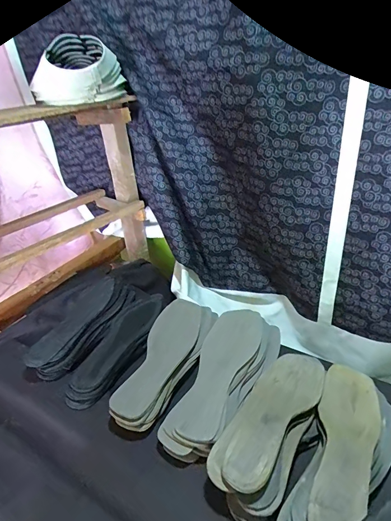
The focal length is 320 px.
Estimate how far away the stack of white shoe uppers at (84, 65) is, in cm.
65.1
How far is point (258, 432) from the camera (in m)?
0.436
